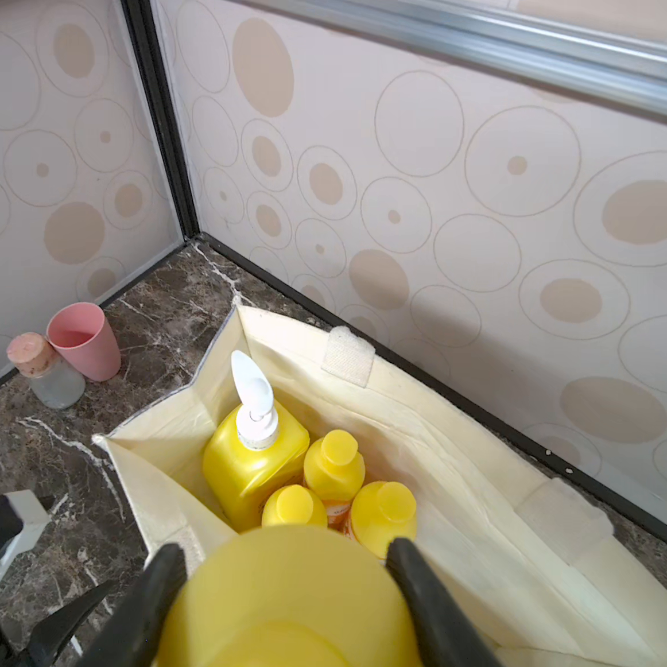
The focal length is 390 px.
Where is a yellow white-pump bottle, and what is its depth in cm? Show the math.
Pixel: (255, 450)
Opposite edges: (214, 434), (303, 460)
Size in the image = sqrt((303 - 214)^2 + (460 - 434)^2) = 93 px
True size: about 8.0 cm
Depth = focal length * true size / size in the image = 390 * 8.0 / 93 = 33.5 cm
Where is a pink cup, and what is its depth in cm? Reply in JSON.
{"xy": [94, 345], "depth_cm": 53.9}
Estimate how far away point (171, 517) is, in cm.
25.3
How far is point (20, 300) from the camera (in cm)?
64.0
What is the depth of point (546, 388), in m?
0.52
